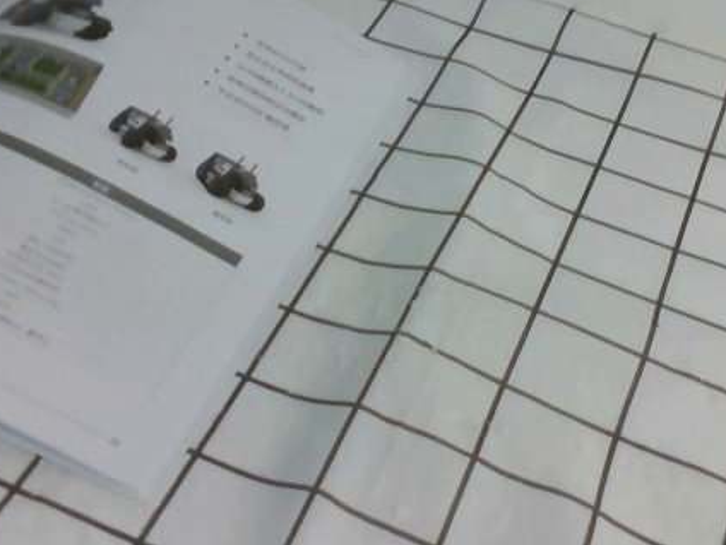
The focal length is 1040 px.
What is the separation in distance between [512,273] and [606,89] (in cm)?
14.7

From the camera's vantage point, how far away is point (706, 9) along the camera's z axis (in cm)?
56.0

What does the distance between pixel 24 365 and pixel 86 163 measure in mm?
94

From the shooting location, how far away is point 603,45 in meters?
0.564

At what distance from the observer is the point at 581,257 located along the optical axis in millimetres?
457

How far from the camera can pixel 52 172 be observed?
413 mm

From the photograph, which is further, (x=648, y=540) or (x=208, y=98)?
(x=208, y=98)

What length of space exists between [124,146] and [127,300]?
75mm

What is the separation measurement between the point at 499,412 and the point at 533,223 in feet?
0.354

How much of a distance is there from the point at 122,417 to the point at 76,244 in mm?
73

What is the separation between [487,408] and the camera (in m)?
0.394

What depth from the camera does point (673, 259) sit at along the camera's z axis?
1.521ft

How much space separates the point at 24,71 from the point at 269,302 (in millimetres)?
145

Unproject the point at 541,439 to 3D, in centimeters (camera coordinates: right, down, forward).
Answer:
(6.7, 6.3, 38.8)

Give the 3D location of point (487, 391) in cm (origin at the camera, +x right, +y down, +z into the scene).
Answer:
(4.8, 4.6, 40.0)

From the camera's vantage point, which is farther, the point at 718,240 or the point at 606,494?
the point at 718,240

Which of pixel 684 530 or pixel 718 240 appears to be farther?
pixel 718 240

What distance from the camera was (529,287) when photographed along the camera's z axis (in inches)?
17.35

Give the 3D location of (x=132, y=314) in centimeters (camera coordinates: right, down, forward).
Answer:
(-8.6, 1.6, 39.1)

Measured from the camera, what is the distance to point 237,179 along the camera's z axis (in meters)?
0.446

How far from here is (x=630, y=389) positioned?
41.0 centimetres
